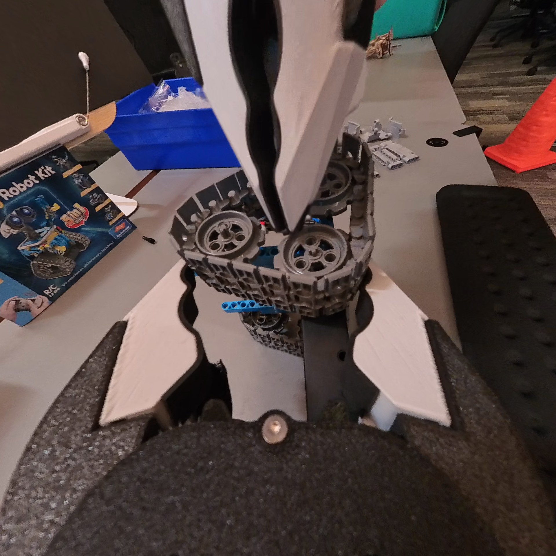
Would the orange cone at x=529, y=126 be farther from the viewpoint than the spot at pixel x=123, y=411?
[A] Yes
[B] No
[A]
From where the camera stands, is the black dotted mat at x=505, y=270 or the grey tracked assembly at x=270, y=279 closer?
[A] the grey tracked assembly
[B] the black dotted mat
[A]
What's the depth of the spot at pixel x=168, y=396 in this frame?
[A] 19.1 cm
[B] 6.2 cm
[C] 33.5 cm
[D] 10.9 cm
[B]
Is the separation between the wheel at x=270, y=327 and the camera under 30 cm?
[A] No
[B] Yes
[B]
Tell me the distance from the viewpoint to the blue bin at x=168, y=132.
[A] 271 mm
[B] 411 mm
[B]
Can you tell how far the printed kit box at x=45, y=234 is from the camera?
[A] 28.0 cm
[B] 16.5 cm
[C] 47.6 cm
[A]
